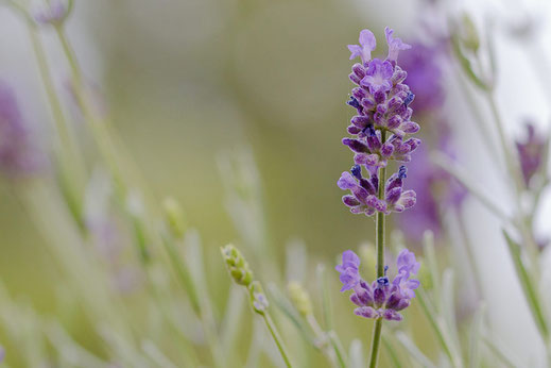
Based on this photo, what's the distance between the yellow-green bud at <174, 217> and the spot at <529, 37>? approx. 8.0 inches
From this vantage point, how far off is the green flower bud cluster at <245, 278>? approx. 8.8 inches
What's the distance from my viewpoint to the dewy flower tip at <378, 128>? approx. 8.5 inches
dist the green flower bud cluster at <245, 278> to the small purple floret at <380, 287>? approx. 1.3 inches
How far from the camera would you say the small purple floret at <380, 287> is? approx. 8.5 inches
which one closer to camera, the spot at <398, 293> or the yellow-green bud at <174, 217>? the spot at <398, 293>
